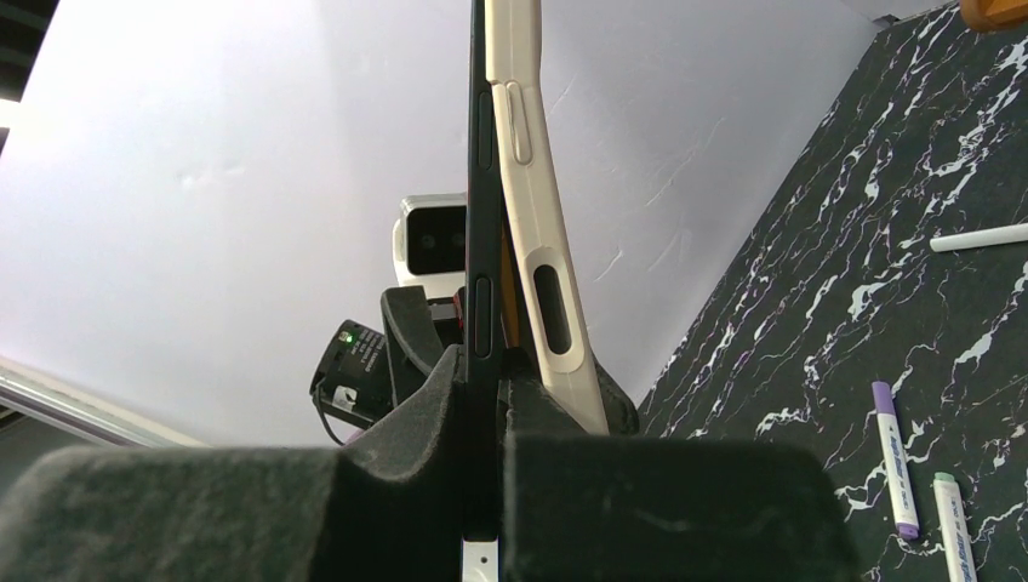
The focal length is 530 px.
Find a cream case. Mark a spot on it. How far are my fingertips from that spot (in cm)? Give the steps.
Where the fingertips would meet: at (487, 358), depth ≈ 14.9 cm
Cream case: at (534, 243), depth ≈ 10.9 cm
Ahead = object depth - fingertip depth = 10.9 - 14.9 = -4.0 cm
Right of the fingertips ≈ 1.2 cm
Down from the fingertips ≈ -2.9 cm
Straight-line distance = √(ahead² + right² + down²) = √((-4.0)² + 1.2² + (-2.9)²) = 5.1 cm
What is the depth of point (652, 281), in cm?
77.1
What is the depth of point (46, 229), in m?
0.700
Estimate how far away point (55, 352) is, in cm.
73.3
